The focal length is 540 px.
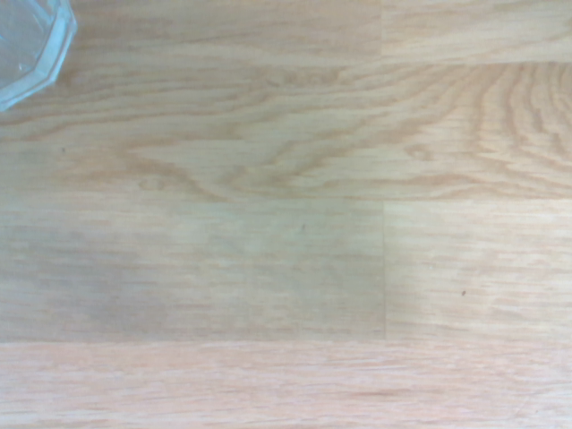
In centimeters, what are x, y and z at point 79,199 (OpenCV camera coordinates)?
(-7.6, -0.6, 20.0)

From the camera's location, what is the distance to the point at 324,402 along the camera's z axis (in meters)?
0.20

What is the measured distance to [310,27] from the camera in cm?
20.0

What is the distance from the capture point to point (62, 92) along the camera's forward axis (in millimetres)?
199

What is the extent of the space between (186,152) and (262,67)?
4.2 cm

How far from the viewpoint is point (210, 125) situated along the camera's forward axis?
19.8cm

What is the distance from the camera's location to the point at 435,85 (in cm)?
19.9

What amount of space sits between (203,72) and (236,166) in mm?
36

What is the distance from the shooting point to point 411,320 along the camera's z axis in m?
0.20

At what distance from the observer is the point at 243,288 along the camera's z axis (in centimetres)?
19.9

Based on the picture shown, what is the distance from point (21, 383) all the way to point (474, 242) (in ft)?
0.56

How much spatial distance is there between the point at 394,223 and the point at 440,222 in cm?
1.7

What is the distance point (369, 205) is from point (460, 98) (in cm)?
5.2

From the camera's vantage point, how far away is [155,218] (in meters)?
0.20

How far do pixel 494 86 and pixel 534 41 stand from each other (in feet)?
0.07

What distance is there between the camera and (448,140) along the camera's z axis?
0.648 feet

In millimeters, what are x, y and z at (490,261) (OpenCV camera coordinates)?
(73, 17, 196)

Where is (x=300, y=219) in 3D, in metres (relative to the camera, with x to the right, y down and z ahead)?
(0.005, 0.002, 0.197)
